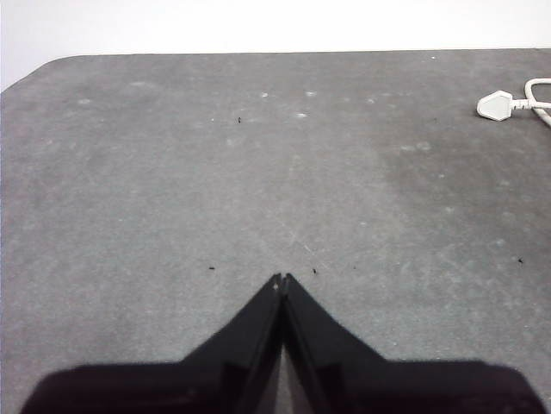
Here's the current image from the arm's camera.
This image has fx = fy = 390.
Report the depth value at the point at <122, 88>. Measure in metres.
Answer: 0.558 m.
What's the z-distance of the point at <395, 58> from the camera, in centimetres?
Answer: 65.6 cm.
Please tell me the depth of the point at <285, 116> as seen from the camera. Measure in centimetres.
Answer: 47.8 cm.
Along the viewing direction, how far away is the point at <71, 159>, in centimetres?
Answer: 39.8 cm.
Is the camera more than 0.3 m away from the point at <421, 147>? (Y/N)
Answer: Y.
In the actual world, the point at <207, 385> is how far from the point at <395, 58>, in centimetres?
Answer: 69.1 cm.
